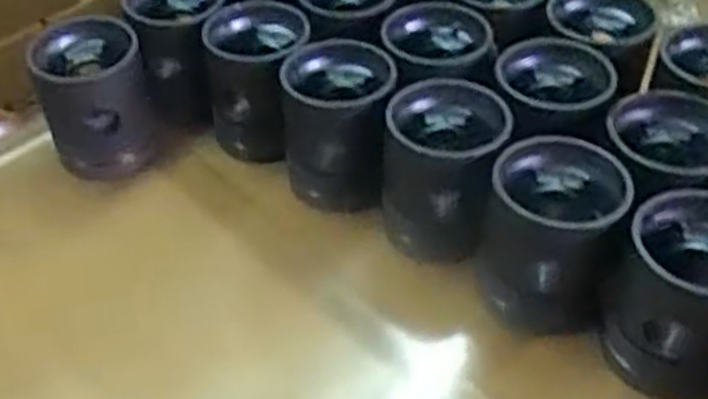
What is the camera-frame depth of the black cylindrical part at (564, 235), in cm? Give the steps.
Edges: (555, 136), (555, 335)
True size parallel to the image plane: about 14.1 cm
Size in the image = 335 - 136 = 199 px
Focal length: about 830 px
Distance from the camera = focal length * true size / size in the image = 830 * 14.1 / 199 = 58.8 cm
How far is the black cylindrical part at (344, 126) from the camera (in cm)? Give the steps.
Edges: (340, 40), (340, 213)
True size parallel to the image plane: about 14.5 cm
Size in the image = 213 - 40 = 173 px
Distance from the camera = focal length * true size / size in the image = 830 * 14.5 / 173 = 69.6 cm
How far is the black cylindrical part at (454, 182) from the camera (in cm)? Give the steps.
Edges: (447, 79), (447, 263)
True size parallel to the image plane: about 14.3 cm
Size in the image = 263 - 79 = 184 px
Distance from the camera = focal length * true size / size in the image = 830 * 14.3 / 184 = 64.5 cm
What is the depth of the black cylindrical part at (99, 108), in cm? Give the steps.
Edges: (73, 18), (111, 180)
True size parallel to the image plane: about 14.7 cm
Size in the image = sqrt((111 - 73)^2 + (180 - 18)^2) = 166 px
Distance from the camera = focal length * true size / size in the image = 830 * 14.7 / 166 = 73.5 cm
